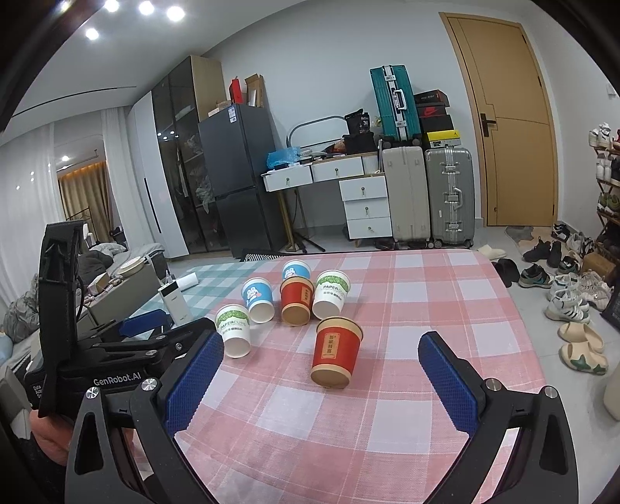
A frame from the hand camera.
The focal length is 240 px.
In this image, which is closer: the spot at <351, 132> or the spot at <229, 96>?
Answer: The spot at <351, 132> is the nearer one.
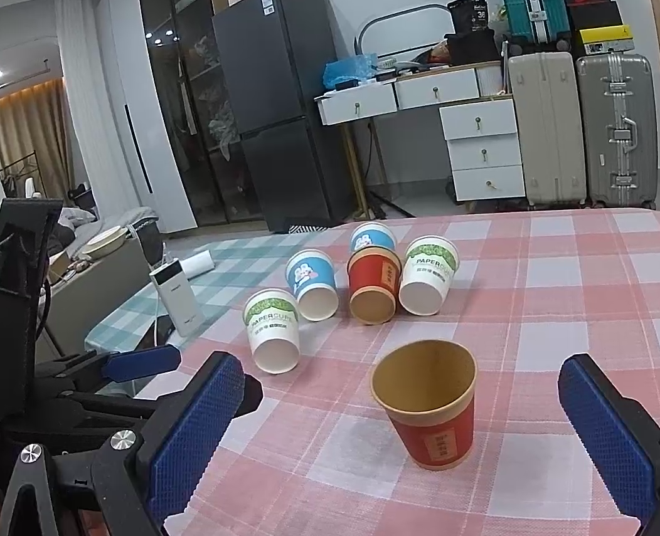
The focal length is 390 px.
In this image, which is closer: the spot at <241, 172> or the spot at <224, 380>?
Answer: The spot at <224, 380> is the nearer one.
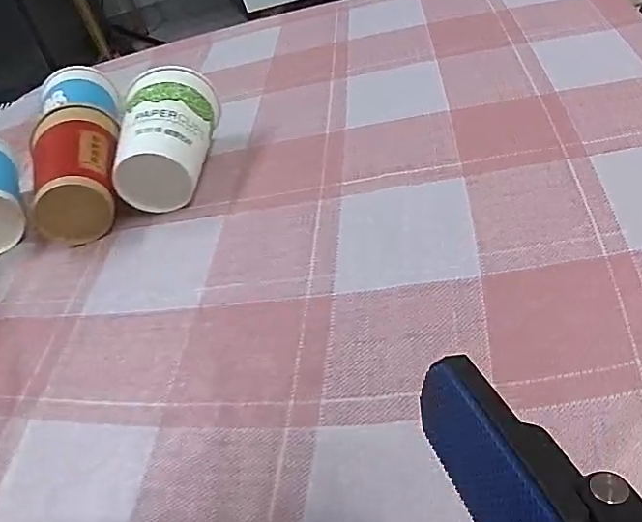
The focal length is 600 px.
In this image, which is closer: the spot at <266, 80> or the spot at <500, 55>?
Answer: The spot at <500, 55> is the nearer one.
